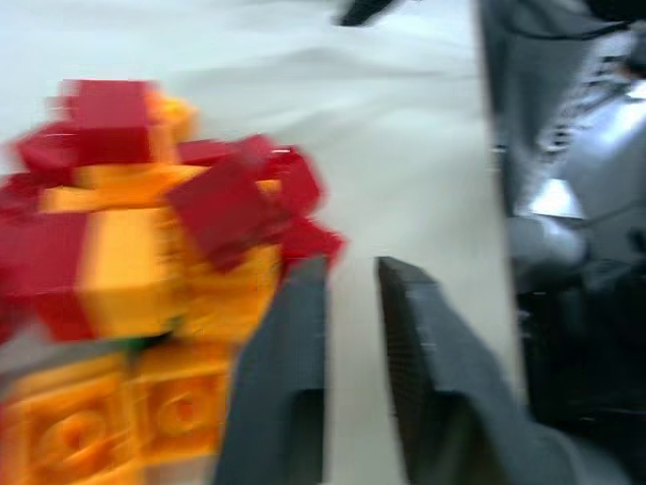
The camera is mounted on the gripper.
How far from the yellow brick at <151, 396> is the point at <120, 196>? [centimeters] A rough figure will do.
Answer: 7 centimeters
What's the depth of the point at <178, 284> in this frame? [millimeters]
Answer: 131 millimeters
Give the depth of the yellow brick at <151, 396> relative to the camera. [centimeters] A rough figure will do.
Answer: 14 centimeters
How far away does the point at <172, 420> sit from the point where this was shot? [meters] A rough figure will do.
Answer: 0.13 meters
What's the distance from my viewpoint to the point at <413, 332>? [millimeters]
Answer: 69 millimeters
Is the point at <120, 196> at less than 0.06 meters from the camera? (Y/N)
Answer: N
